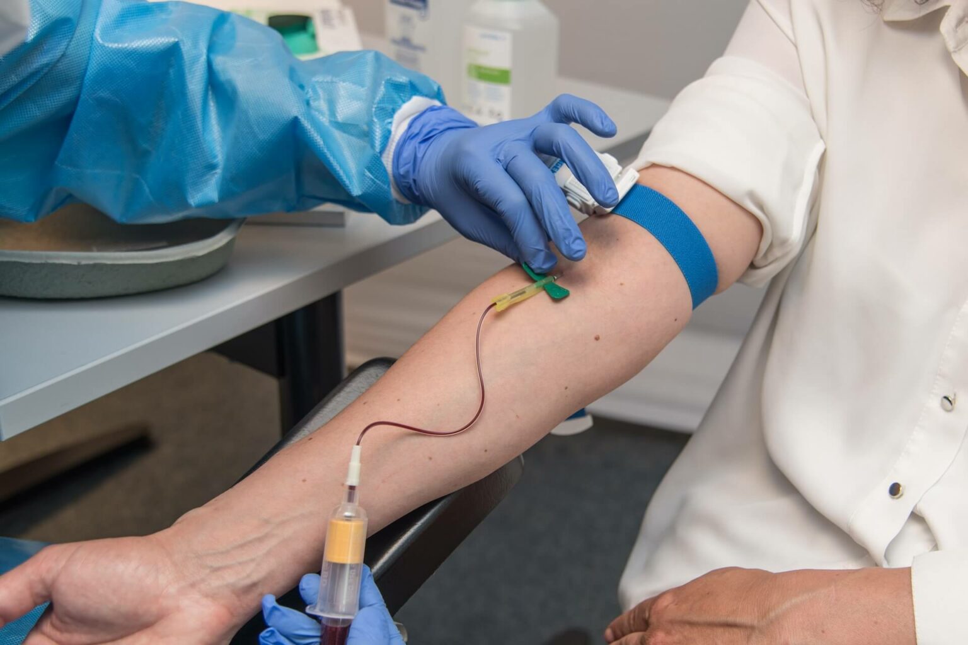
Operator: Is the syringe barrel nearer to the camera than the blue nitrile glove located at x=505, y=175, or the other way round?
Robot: the syringe barrel
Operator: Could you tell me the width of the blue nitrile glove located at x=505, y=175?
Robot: Looks like 8.7 centimeters.
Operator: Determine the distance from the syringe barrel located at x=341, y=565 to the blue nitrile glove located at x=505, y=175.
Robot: I get 29.2 centimeters.
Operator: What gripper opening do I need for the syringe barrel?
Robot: I'd estimate 2.2 centimeters.
